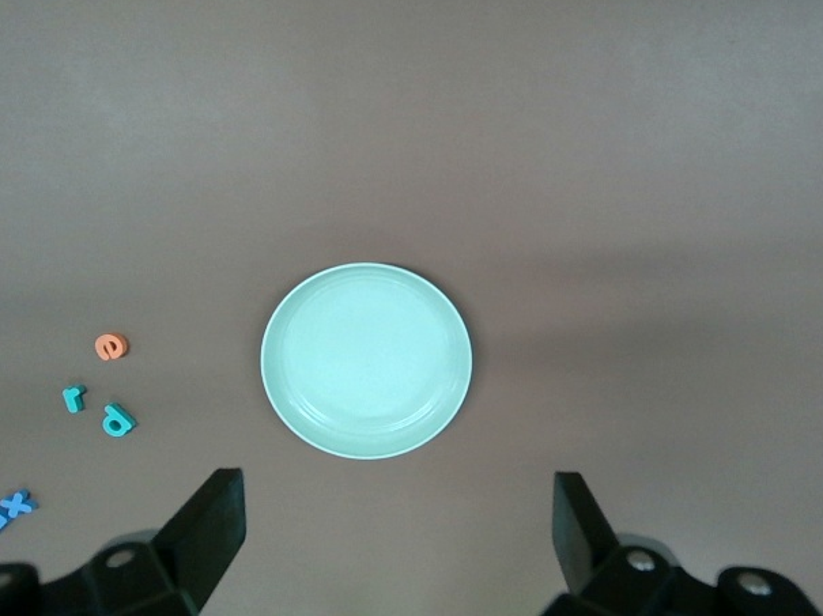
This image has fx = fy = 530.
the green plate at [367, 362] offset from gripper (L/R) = left 56 mm
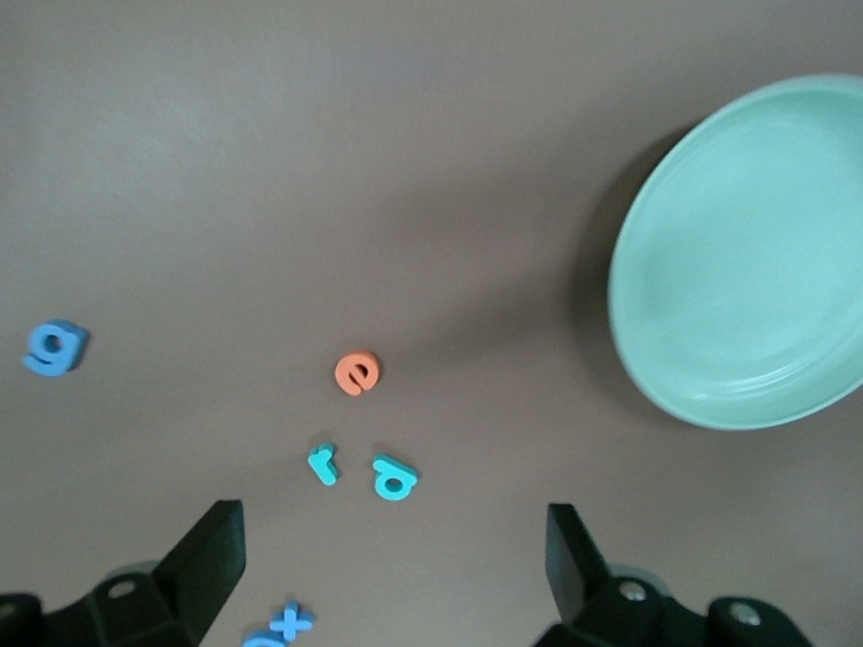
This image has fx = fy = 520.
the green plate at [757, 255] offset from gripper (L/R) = right 205 mm
